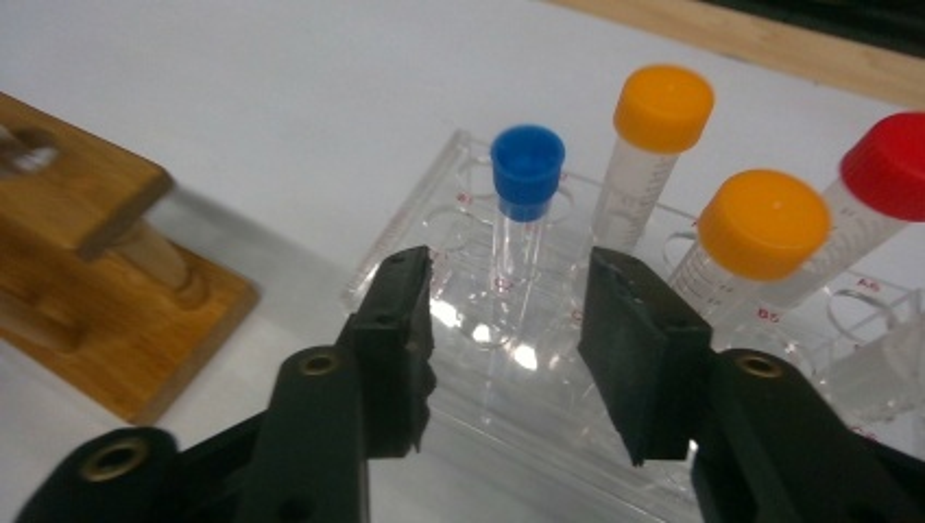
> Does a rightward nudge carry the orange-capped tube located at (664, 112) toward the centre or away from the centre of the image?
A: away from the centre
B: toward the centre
A: away from the centre
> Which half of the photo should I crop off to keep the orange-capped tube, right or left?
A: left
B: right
A: left
